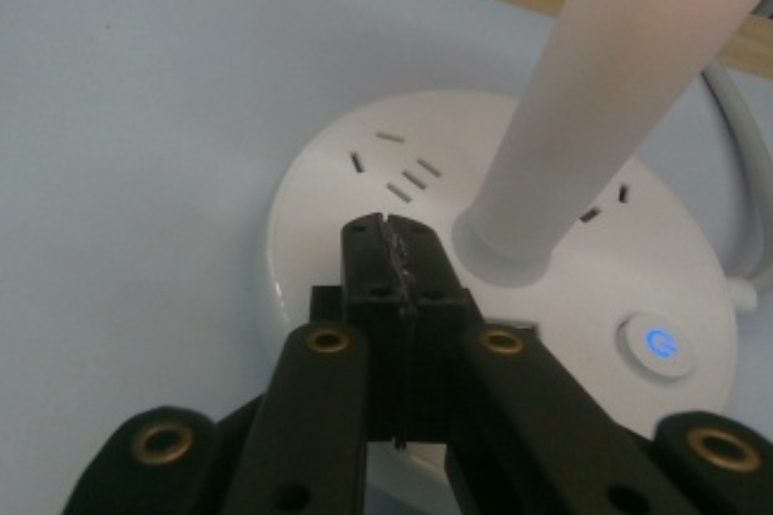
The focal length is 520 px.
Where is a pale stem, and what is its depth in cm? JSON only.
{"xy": [599, 93], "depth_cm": 7.8}
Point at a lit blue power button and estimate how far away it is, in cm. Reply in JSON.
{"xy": [655, 343], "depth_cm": 11.3}
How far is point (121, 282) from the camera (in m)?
0.145
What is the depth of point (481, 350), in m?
0.070
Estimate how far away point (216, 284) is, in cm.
14.7
